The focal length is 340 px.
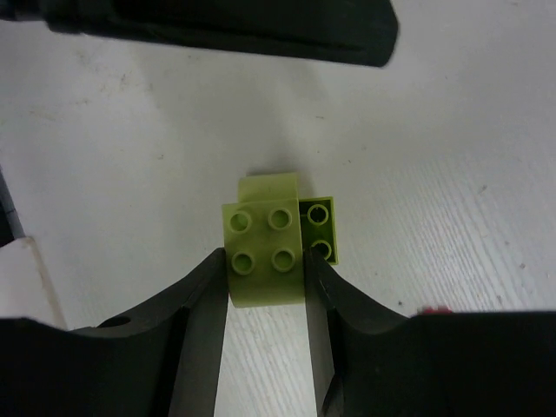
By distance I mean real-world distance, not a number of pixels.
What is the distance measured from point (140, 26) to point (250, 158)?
5.40 inches

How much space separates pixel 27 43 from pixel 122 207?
0.13 m

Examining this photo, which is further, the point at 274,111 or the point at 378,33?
the point at 274,111

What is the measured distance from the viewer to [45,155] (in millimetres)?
231

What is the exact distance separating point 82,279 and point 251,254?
153 millimetres

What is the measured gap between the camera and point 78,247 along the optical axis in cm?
22.7

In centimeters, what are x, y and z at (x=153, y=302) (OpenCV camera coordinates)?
(-3.3, 2.4, 8.9)

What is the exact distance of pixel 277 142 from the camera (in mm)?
195

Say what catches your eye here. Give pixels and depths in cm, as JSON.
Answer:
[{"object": "yellow-green lego", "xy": [261, 229], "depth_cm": 13.8}]

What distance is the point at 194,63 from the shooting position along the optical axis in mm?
205

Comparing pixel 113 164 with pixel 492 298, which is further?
pixel 113 164

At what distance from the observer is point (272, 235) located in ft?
0.45

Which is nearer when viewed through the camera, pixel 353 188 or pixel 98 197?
pixel 353 188

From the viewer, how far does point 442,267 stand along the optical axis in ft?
0.58

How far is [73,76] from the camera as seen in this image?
0.22 m

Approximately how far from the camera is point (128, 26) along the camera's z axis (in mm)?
61

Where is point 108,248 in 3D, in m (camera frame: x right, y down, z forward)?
(-0.112, 0.025, 0.222)

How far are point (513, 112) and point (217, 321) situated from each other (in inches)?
6.70
